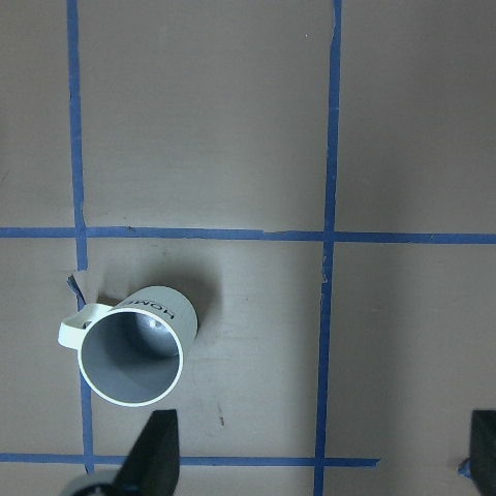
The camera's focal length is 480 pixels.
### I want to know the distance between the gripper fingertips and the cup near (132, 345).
35.6 centimeters

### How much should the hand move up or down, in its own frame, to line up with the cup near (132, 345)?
down: 7.3 centimeters

